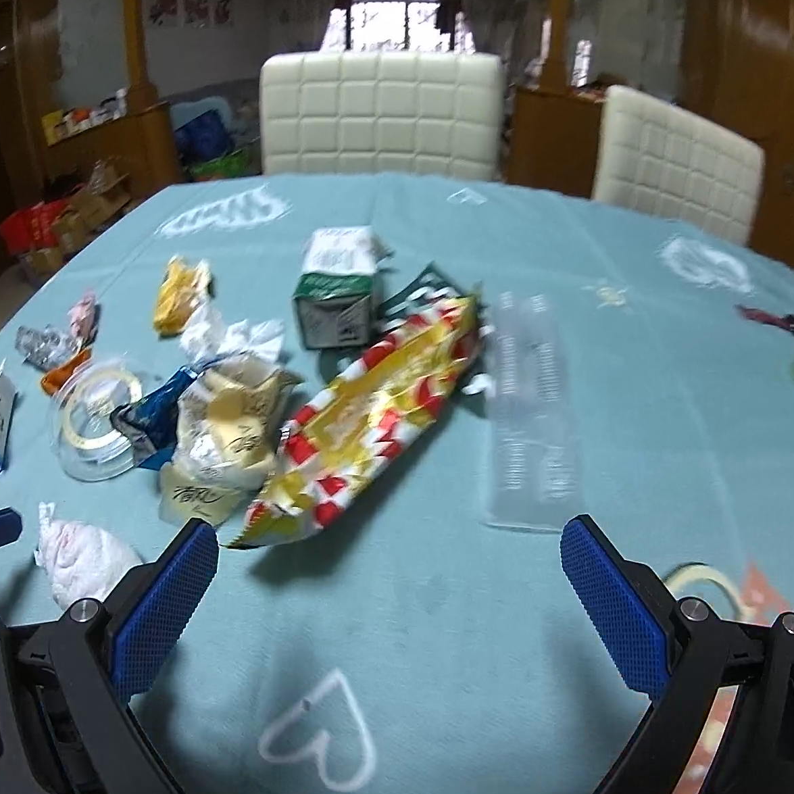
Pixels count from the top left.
The red-yellow foil wrapper has a width of 4.6 cm.
The photo places the red-yellow foil wrapper at a depth of 20.5 cm.
